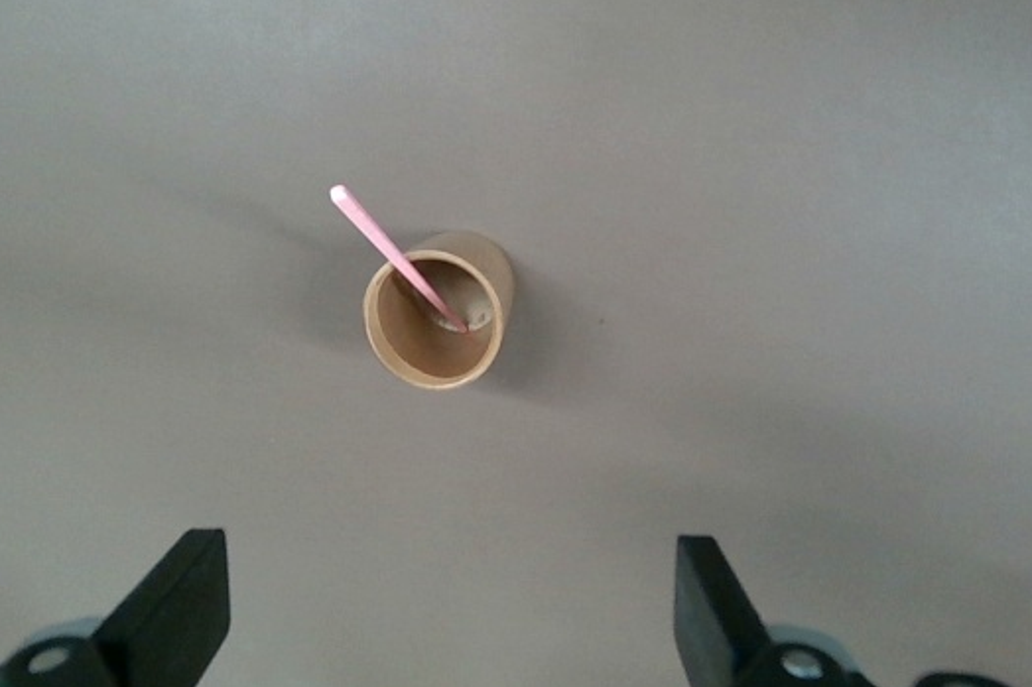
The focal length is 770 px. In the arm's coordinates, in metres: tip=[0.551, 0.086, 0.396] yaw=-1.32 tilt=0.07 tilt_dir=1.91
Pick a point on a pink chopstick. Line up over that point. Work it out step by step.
Pink chopstick: at (339, 193)
Where the gripper would land: (527, 289)
Error right in the image ~ -0.080 m
Error up in the image ~ 0.074 m
Image right, in the arm's axes = (cos(yaw), sin(yaw)) = (cos(-1.32), sin(-1.32)) = (0.248, -0.969)
Image up, in the arm's axes = (-sin(yaw), cos(yaw)) = (0.969, 0.248)
Move = error right * image right + error up * image up = -0.080 * (0.248, -0.969) + 0.074 * (0.969, 0.248) = (0.052, 0.096) m
Goal = tip + move = (0.551, 0.086) + (0.052, 0.096) = (0.603, 0.182) m
Distance to move = sqrt(0.052**2 + 0.096**2) = 0.109 m
Lined up to begin with (within 0.02 m)? 0.109 >= 0.02, so no
